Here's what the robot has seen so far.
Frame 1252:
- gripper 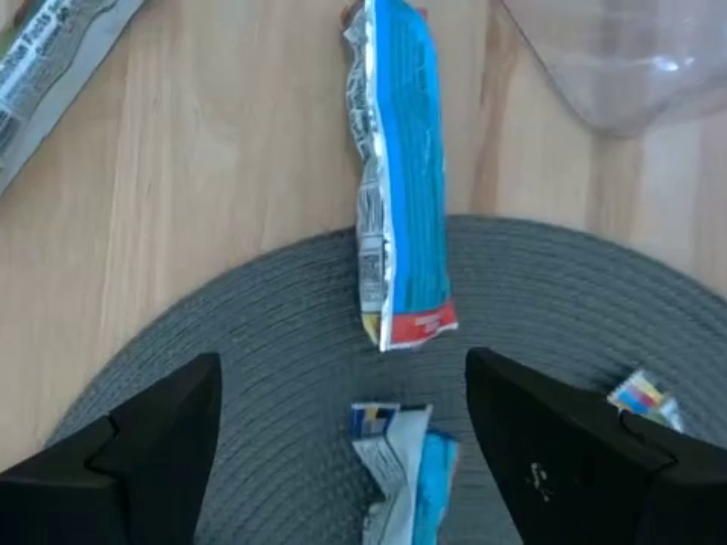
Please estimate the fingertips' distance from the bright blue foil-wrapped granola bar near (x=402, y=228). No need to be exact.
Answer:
8 cm.
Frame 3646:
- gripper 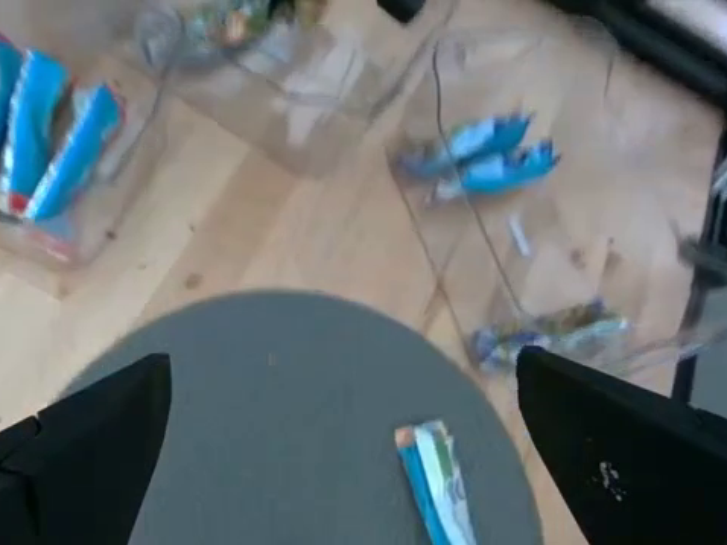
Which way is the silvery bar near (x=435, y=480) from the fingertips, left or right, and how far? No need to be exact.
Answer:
Right 9 cm.
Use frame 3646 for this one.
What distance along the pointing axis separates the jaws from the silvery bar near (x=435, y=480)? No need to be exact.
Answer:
18 cm.
